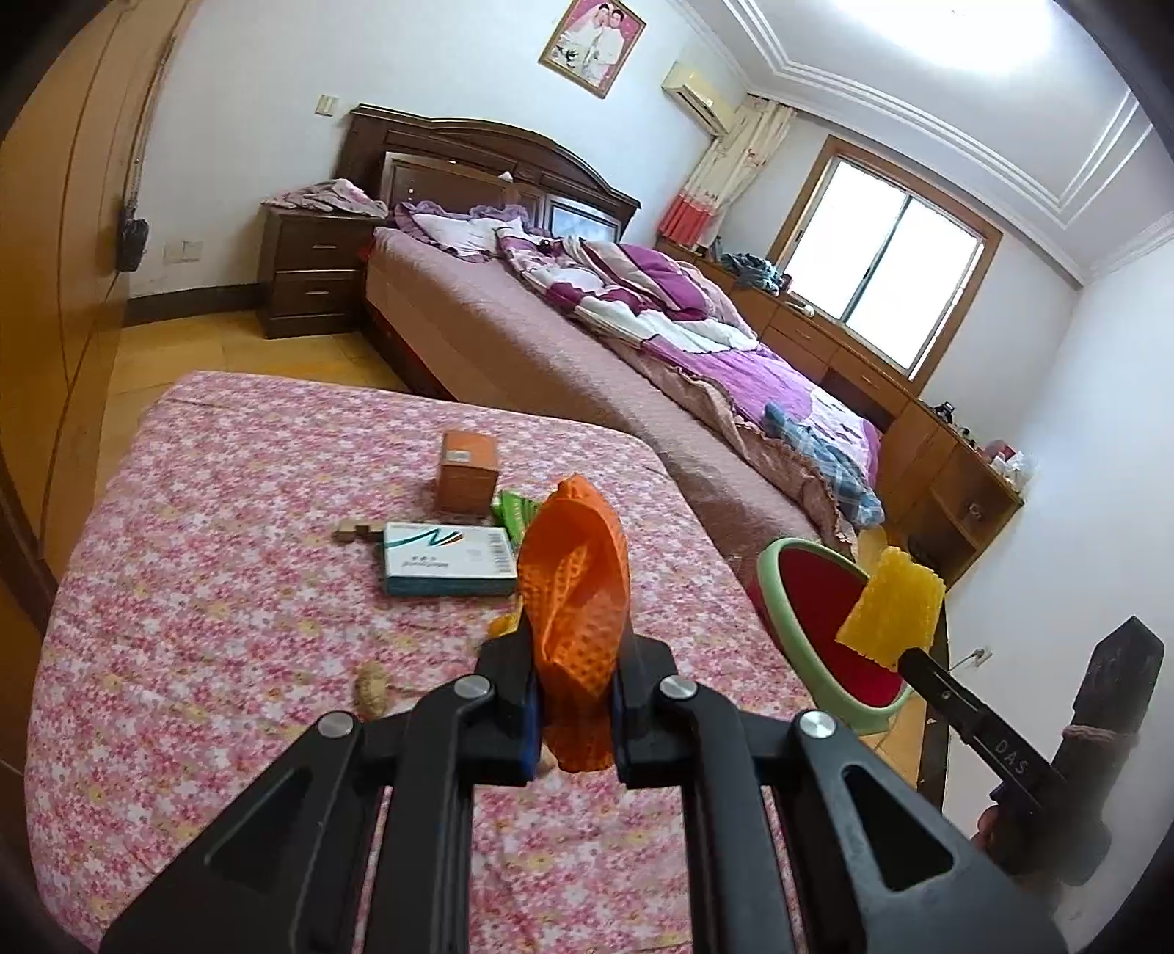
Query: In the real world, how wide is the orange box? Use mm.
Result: 45 millimeters
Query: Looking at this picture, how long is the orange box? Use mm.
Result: 64 millimeters
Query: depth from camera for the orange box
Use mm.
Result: 323 millimeters
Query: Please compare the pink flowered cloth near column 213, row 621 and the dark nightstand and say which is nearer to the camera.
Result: the pink flowered cloth
